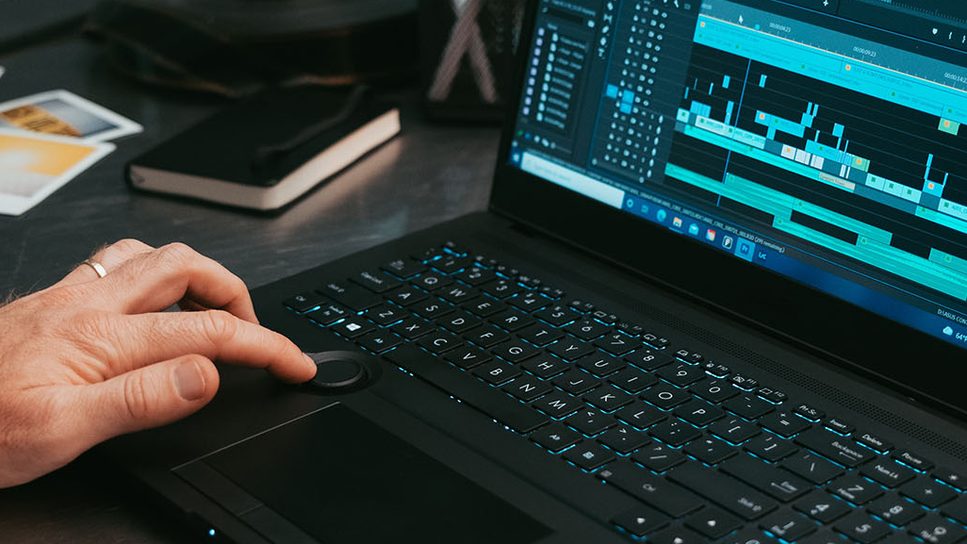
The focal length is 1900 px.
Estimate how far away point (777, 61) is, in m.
0.734
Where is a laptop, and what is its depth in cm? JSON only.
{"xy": [786, 209], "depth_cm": 73.8}
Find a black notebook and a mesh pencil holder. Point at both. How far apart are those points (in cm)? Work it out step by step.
Black notebook: pixel (268, 147), depth ~ 92.6 cm
Mesh pencil holder: pixel (469, 24), depth ~ 98.0 cm
Difference in the image plane ~ 12.0 cm
Depth difference = 98.0 - 92.6 = 5.4 cm
Total distance = sqrt(difference in the image plane**2 + depth difference**2) = sqrt(12.0**2 + 5.4**2) = 13.2 cm
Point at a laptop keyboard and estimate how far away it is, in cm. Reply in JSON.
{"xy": [663, 430], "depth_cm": 69.2}
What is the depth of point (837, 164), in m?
0.720
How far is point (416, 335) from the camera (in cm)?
75.7
